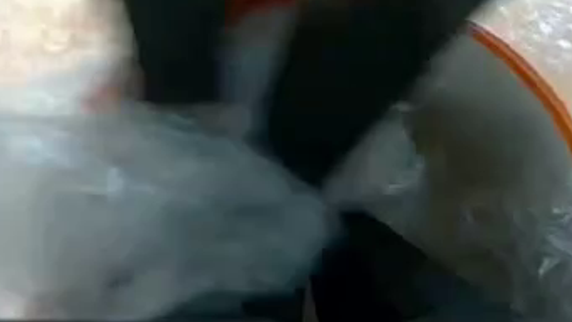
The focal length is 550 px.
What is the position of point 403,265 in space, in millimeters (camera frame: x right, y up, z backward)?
(15, -14, -73)

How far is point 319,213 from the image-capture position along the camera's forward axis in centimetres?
9.1

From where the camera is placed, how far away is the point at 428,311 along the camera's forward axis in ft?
0.204

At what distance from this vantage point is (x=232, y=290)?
2.57 inches

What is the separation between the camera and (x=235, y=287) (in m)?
0.066

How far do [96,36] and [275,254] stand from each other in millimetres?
125

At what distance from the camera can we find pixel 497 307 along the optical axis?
65 millimetres

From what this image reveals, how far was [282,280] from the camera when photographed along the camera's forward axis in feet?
0.228

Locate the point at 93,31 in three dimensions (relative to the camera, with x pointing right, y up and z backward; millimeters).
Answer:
(-62, 42, -171)

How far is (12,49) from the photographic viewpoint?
0.169m

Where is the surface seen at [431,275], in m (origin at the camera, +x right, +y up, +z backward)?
(0.018, -0.014, -0.070)

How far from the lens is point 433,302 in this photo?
0.064 meters

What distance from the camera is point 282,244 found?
3.13 inches
